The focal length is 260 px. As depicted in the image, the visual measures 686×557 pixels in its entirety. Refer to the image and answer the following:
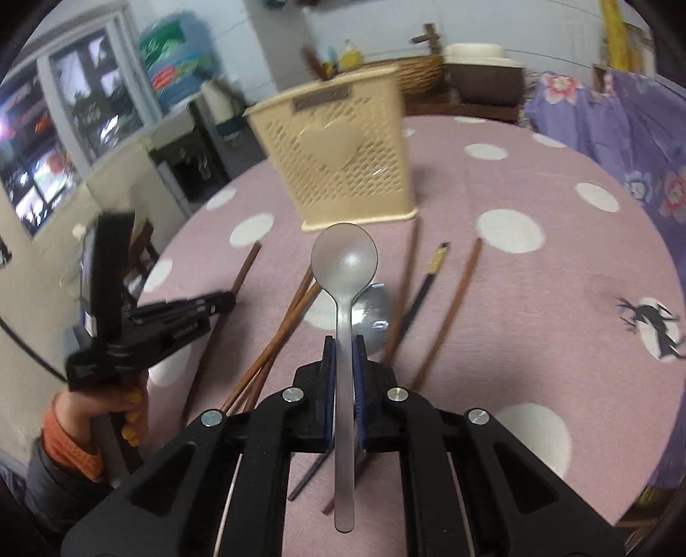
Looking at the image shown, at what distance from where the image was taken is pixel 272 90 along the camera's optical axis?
2.562 ft

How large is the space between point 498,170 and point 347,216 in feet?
0.743

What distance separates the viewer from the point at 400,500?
0.108 m

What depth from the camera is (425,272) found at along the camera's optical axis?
0.713 feet

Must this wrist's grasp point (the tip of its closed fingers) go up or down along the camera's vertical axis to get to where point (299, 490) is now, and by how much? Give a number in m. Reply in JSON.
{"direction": "down", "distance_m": 0.098}

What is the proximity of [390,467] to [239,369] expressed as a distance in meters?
0.142

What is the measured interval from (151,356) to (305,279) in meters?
0.152

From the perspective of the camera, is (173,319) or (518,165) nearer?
(173,319)

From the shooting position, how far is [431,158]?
360mm

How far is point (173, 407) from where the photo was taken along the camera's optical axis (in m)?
0.185

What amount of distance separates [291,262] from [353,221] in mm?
81

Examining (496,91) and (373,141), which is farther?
(496,91)

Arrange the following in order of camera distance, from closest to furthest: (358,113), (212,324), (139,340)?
(139,340) < (358,113) < (212,324)

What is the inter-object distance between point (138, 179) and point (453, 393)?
120.1cm

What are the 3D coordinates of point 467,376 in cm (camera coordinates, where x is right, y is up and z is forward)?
(8.1, -6.5, 14.9)

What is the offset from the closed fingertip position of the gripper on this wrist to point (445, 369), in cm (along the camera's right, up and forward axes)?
(6.7, -2.5, 2.9)

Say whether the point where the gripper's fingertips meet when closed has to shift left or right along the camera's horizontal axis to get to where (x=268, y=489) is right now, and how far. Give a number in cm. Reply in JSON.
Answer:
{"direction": "left", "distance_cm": 1.7}

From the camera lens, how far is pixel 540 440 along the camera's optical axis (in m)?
0.102

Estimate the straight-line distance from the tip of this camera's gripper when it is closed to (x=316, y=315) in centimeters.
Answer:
9.3

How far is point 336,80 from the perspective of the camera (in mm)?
170

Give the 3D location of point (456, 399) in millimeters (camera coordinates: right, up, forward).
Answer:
(71, -77, 142)

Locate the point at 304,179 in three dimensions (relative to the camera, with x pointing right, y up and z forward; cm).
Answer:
(-3.9, 9.9, 25.4)

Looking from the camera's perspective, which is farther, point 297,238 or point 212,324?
point 297,238

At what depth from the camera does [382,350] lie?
0.178 m

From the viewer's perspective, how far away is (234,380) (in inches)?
7.63

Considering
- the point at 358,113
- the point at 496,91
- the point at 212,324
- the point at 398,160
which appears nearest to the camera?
the point at 358,113

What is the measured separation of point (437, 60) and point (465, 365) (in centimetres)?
87.5
